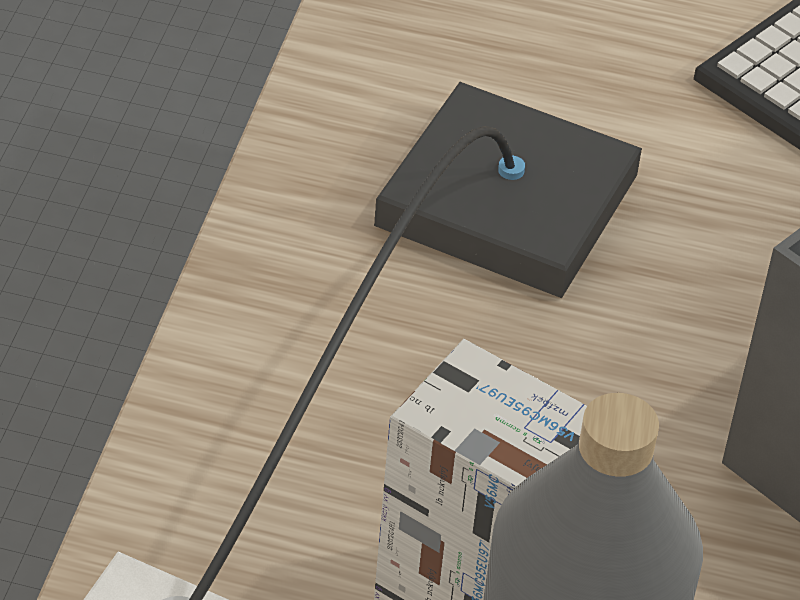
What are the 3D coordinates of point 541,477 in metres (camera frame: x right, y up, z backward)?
(0.058, -0.073, -1.040)

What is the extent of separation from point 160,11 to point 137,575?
1.53 m

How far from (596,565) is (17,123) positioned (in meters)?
1.65

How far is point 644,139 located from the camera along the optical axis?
156.8 cm

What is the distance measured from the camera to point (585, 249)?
1.48 meters

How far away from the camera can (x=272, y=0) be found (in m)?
2.72

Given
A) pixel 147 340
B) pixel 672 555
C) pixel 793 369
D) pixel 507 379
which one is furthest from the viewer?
pixel 147 340

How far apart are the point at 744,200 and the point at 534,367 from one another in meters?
0.19

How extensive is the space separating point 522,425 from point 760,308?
173 millimetres

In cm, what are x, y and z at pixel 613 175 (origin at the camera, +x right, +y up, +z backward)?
(12.7, 7.4, -150.5)

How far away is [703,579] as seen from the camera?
4.392 feet

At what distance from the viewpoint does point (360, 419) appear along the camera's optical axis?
1400 mm

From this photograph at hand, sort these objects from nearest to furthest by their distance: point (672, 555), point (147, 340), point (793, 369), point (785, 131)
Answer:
point (672, 555)
point (793, 369)
point (785, 131)
point (147, 340)

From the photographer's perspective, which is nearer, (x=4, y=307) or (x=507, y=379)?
(x=507, y=379)

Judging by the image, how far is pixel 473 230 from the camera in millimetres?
1467

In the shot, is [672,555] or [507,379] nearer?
[672,555]

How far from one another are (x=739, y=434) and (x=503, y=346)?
152mm

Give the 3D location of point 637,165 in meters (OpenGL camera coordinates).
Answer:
(0.143, 0.081, -1.532)

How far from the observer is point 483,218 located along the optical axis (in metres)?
1.47

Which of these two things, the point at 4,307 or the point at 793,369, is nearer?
the point at 793,369

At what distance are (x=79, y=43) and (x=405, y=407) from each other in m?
1.53

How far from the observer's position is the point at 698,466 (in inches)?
54.77

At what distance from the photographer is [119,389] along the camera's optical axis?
233.7 centimetres
